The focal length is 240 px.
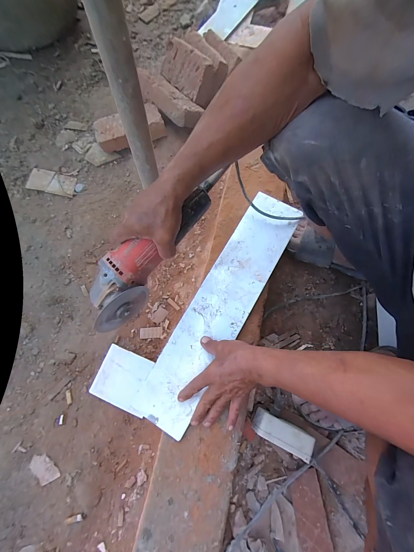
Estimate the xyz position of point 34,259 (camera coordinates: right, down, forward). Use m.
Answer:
(-0.444, -0.041, 0.607)

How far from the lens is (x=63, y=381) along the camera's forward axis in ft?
1.77

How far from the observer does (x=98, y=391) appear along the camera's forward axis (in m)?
0.51

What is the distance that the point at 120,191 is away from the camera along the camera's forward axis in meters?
0.65

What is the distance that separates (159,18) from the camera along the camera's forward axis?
2.967ft

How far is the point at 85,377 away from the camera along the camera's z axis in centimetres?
54.2

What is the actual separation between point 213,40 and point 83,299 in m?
0.85

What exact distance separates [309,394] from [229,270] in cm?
25.6

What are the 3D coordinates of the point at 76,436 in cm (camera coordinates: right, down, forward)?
(-27.1, 33.3, 48.9)

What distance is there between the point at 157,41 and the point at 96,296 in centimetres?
103.8

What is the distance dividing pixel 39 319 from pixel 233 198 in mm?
550

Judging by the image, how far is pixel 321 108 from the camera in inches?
9.89

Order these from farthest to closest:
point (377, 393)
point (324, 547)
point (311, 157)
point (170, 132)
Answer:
point (170, 132) → point (324, 547) → point (311, 157) → point (377, 393)

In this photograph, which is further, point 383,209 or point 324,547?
point 324,547

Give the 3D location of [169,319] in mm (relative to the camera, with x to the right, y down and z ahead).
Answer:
(-88, 102, 556)

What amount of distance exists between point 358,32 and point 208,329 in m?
0.41

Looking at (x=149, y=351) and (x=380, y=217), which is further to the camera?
(x=149, y=351)

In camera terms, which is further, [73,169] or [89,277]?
[73,169]

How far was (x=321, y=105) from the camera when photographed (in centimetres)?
25.2

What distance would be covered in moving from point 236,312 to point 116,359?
0.955ft

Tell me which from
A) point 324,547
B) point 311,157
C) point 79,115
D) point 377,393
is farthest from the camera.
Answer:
point 79,115

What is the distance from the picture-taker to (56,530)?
0.44 metres

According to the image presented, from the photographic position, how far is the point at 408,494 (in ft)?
0.67
